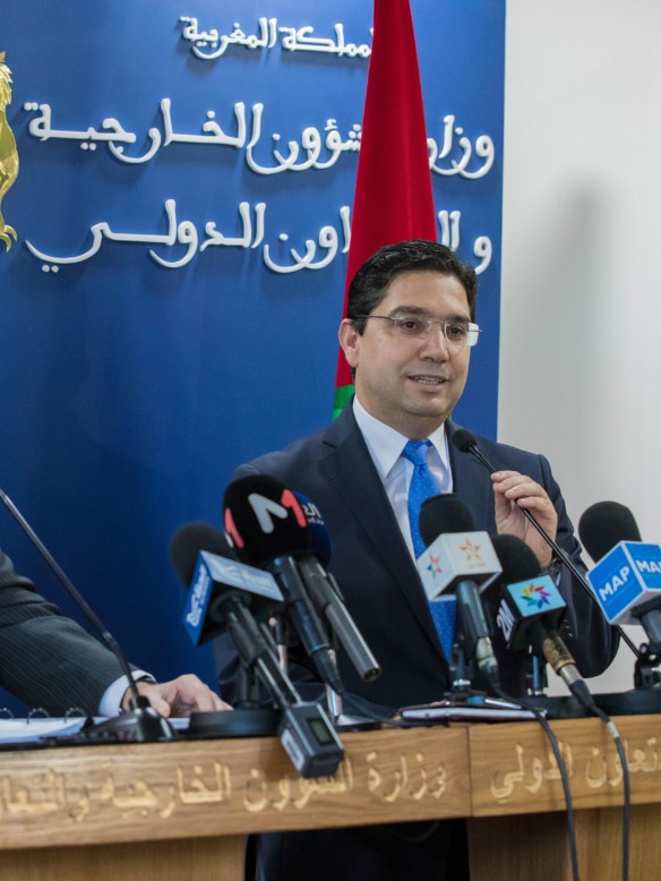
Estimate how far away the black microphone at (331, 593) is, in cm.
304.6
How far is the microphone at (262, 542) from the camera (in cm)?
306.5
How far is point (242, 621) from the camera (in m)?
3.01
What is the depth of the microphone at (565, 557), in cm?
343.0
